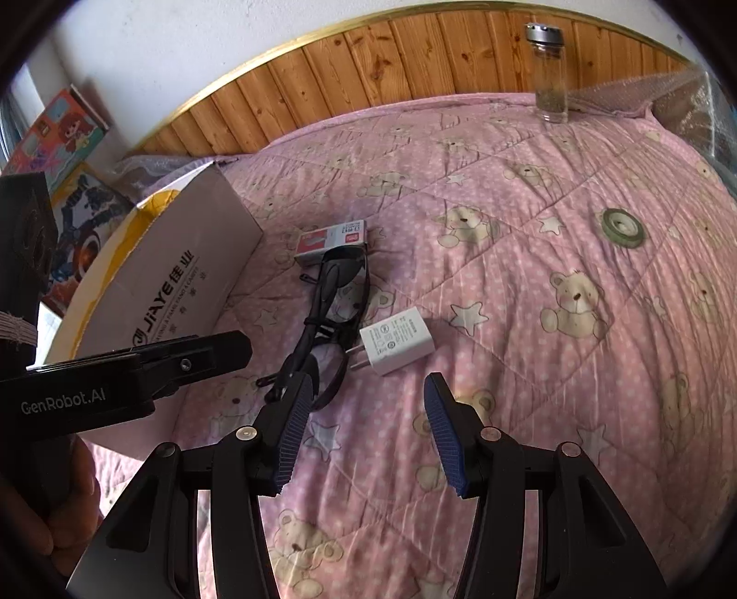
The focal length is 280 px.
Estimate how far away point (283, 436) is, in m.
0.079
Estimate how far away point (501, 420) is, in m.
0.145
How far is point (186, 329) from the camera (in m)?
0.236
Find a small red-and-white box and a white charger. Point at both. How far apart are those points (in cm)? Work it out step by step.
Small red-and-white box: pixel (313, 244), depth ≈ 26.6 cm
White charger: pixel (397, 340), depth ≈ 17.8 cm
Gap in the image plane ≈ 10.7 cm
Depth gap = 26.6 - 17.8 = 8.8 cm
Distance = sqrt(gap in the image plane^2 + depth gap^2) = sqrt(10.7^2 + 8.8^2) = 13.9 cm
